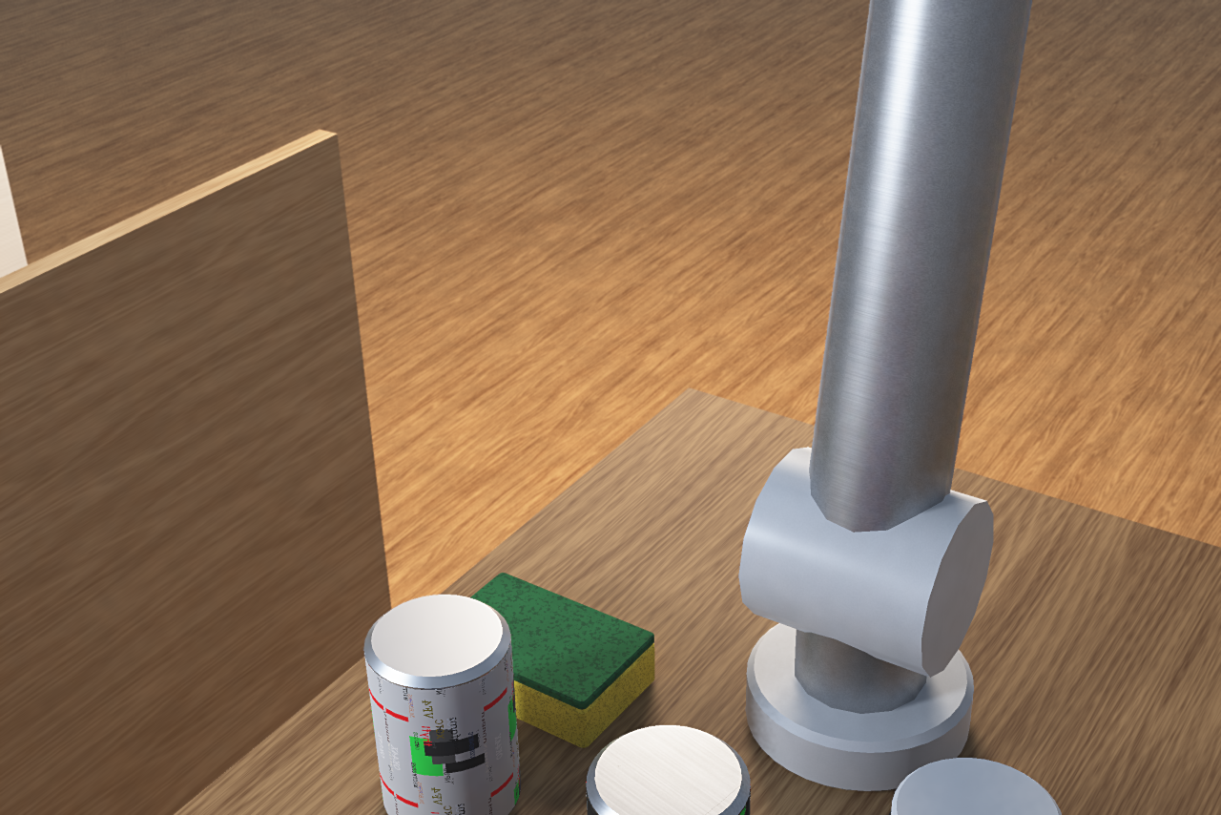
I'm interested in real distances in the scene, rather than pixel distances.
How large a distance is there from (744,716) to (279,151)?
2.146ft

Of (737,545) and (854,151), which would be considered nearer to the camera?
(854,151)

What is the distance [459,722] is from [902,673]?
0.784ft

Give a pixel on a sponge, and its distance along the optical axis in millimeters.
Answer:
(569, 659), 923 millimeters

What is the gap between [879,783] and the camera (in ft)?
2.851

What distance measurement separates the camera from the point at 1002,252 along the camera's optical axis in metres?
3.289

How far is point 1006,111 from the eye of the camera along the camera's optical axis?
758 mm

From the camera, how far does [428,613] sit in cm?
84.0

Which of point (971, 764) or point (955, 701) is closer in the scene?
point (971, 764)

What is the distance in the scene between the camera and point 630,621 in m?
1.007

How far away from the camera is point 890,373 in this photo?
794 millimetres

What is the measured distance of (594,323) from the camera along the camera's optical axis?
306.7cm

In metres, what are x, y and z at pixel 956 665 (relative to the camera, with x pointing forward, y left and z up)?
(0.910, -0.193, -0.144)

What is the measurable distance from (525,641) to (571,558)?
0.442ft

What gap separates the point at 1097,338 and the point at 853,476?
2.287m

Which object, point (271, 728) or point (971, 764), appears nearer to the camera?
point (971, 764)

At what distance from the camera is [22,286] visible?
113.2 centimetres

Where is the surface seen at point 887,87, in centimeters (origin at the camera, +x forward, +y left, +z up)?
(75.4, -12.8, 14.8)
